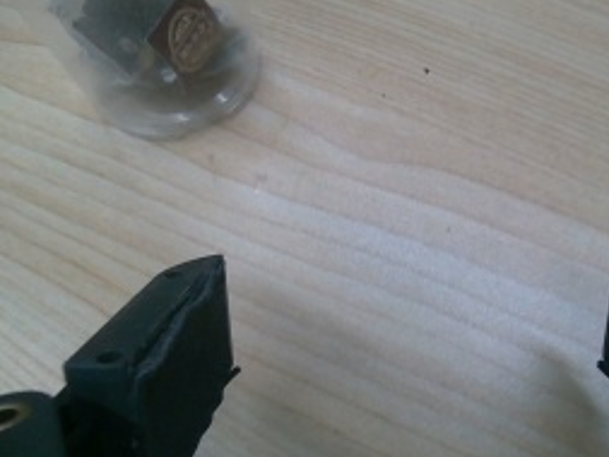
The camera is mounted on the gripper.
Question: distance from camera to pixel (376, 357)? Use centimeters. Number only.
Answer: 11.3

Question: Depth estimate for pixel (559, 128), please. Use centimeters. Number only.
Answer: 13.7

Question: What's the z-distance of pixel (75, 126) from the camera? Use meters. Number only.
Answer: 0.160

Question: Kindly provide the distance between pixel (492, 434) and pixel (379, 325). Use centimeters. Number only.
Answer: 3.3

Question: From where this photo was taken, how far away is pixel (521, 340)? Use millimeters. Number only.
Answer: 110

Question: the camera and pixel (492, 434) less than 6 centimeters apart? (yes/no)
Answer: No

